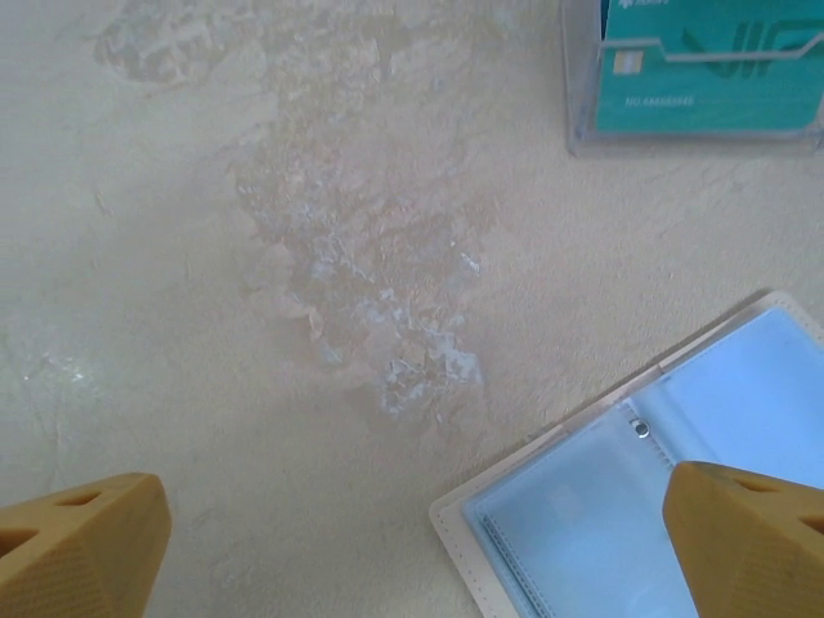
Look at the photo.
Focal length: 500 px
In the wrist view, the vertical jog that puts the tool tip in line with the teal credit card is 7.1 centimetres up.
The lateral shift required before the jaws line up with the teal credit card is 11.3 centimetres right.
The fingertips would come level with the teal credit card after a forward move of 15.6 centimetres.
